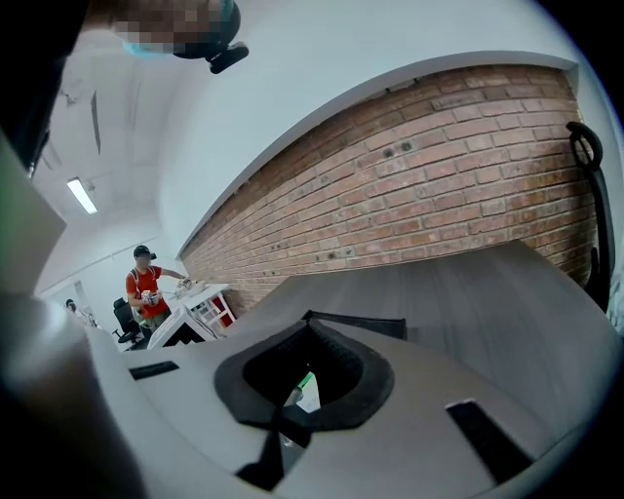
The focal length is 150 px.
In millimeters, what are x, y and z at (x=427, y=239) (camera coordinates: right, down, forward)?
(463, -27, 492)

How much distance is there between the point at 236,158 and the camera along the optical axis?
26.53 inches

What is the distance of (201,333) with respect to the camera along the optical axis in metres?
0.118

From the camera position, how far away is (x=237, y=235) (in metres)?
1.142

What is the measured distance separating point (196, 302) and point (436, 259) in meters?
1.761

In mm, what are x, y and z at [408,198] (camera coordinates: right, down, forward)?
(372, -182, 487)

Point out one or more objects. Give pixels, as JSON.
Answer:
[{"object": "red shirt", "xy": [158, 279]}, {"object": "package", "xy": [307, 393]}]

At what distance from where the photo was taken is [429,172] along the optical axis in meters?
0.413

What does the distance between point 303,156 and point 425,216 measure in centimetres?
58.9

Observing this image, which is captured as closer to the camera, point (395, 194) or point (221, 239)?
point (395, 194)

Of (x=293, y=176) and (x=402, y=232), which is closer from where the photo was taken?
(x=402, y=232)

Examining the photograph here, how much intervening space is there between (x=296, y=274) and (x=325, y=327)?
0.852 m

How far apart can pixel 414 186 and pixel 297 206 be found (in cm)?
54.0

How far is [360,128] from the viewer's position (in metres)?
0.475

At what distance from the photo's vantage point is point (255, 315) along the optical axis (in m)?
0.611

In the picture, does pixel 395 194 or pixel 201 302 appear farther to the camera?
pixel 201 302

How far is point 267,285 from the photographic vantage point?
1156mm

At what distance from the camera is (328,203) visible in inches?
26.17
